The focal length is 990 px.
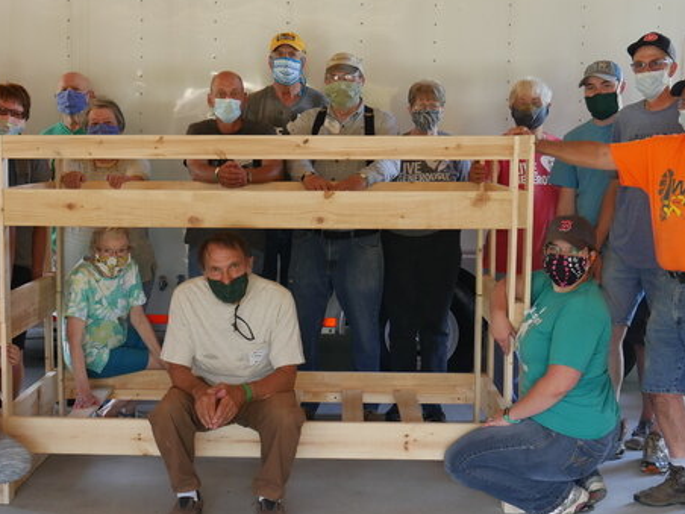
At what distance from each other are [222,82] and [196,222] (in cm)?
133

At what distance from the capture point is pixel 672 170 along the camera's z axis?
449cm

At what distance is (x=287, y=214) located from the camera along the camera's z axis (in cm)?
423

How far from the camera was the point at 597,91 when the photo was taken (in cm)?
540

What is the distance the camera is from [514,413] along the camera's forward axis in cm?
408

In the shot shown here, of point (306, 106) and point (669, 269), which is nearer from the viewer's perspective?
point (669, 269)

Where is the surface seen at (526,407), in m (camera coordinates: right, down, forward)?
(0.74, 0.61, 4.05)

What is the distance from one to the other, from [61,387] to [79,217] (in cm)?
139

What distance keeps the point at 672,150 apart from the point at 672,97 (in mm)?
658

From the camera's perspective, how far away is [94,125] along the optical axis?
5466 mm

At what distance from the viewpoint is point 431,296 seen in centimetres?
546

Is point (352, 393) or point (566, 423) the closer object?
point (566, 423)

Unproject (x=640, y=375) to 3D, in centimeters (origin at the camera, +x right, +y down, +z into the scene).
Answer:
(175, 70, 598)

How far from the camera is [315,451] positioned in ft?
14.4

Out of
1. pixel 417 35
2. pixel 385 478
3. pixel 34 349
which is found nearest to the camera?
pixel 385 478

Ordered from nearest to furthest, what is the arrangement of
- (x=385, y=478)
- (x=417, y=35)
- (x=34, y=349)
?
(x=385, y=478)
(x=417, y=35)
(x=34, y=349)

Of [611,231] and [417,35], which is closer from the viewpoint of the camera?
[611,231]

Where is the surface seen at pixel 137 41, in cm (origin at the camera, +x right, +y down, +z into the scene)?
(-127, -133, 607)

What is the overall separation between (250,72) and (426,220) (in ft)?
7.51

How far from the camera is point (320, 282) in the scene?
539cm

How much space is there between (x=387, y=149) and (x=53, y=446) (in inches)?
78.7

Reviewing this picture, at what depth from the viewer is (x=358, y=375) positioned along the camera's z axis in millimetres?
5408

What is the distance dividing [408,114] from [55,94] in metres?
2.20
